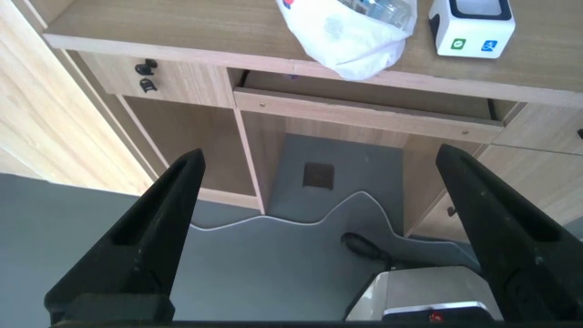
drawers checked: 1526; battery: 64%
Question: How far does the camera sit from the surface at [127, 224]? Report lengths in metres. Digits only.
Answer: 0.089

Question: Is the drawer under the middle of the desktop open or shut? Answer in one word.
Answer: Open

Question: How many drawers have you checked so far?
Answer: 1526 drawers

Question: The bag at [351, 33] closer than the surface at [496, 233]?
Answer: Nope

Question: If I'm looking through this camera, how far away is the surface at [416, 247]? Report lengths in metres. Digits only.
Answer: 0.998

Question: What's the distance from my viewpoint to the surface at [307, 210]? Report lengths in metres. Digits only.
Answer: 1.078

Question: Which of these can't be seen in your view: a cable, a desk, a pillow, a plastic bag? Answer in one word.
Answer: Pillow

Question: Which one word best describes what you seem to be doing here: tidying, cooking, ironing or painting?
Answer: Tidying

